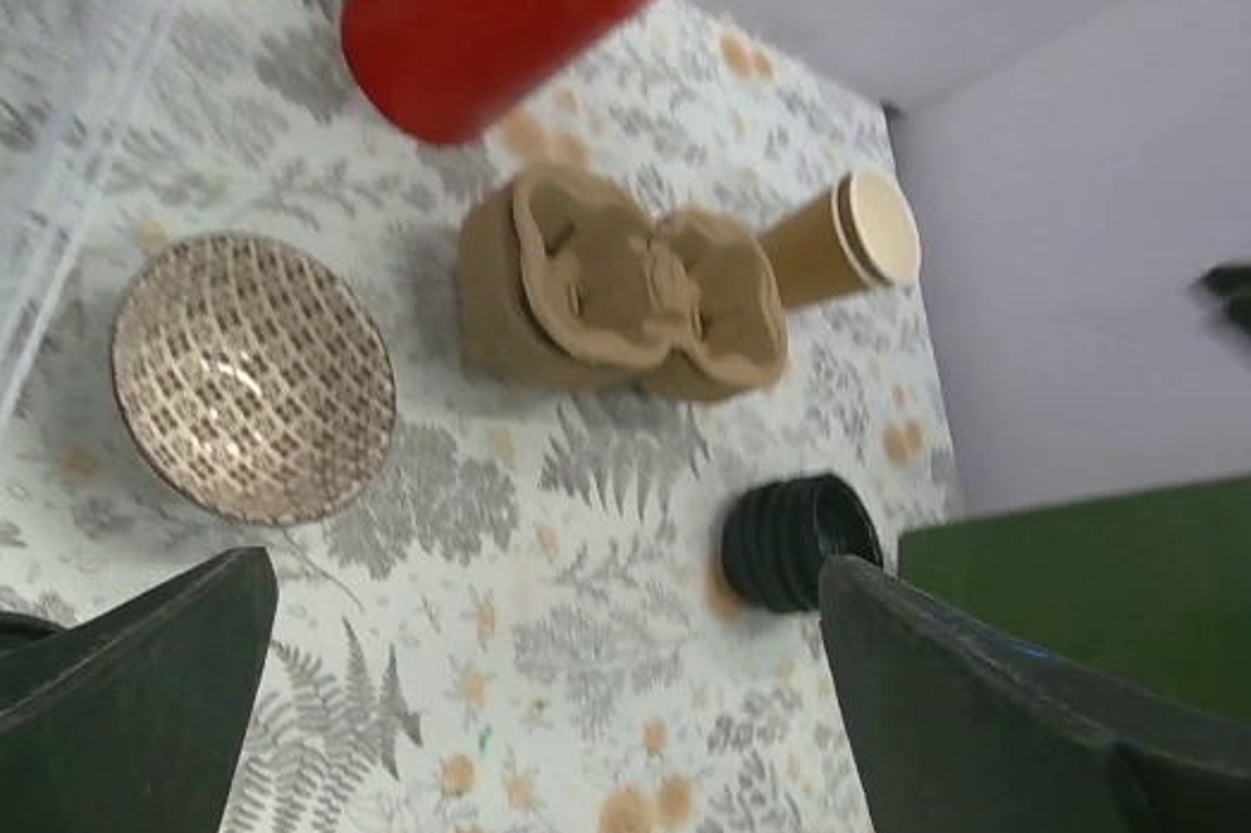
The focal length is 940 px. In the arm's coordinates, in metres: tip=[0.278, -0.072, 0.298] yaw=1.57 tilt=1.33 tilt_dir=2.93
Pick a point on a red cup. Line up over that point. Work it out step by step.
Red cup: at (483, 1)
Spot straight below the gripper: (55, 706)
Offset right in the picture ≈ 0.097 m
Offset up in the picture ≈ 0.322 m
Picture right, in the arm's axes = (cos(yaw), sin(yaw)) = (cos(1.57), sin(1.57)) = (0.001, 1.000)
Picture up, in the arm's axes = (-sin(yaw), cos(yaw)) = (-1.000, 0.001)
Move = offset right × picture right + offset up × picture up = 0.097 × (0.001, 1.000) + 0.322 × (-1.000, 0.001) = (-0.322, 0.097) m
New position = tip + move = (0.278, -0.072) + (-0.322, 0.097) = (-0.044, 0.025) m
Distance to move = √((-0.322)² + 0.097²) = 0.336 m
Lined up already (within 0.02 m)? 0.336 ≥ 0.02, so no
